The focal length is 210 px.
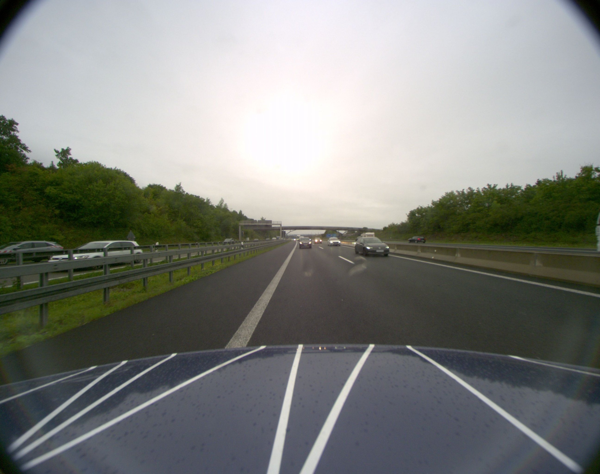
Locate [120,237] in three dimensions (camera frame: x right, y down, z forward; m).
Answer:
(-26.81, -0.27, 31.29)

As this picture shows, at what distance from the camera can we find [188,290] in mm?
7040

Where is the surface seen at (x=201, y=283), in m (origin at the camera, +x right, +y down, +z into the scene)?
(-3.88, 1.72, 8.17)

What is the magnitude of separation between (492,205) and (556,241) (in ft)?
38.8

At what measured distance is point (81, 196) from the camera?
26951 millimetres

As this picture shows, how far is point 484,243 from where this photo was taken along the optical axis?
3109 centimetres

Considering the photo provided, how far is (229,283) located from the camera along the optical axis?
808cm

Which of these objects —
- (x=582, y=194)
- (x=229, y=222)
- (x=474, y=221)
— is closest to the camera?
(x=582, y=194)

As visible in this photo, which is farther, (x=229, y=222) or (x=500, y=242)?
(x=229, y=222)

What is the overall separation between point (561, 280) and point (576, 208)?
3167 centimetres

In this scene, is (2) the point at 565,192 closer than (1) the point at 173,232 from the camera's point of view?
Yes

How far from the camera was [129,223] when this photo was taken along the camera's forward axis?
111 feet

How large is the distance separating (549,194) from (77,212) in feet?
210

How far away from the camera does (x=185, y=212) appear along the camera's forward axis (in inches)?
2164

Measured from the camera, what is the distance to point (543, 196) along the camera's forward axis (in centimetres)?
3038

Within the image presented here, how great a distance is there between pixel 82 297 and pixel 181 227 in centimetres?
4658

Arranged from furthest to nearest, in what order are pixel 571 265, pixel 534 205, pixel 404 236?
pixel 404 236, pixel 534 205, pixel 571 265

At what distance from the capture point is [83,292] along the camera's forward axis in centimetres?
457

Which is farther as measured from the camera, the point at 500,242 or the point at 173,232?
the point at 173,232

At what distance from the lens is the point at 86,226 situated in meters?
29.0

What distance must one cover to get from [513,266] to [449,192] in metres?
48.4

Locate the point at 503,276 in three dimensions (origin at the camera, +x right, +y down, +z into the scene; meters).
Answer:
(7.69, 1.41, 8.00)

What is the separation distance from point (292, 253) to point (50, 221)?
29.1 metres
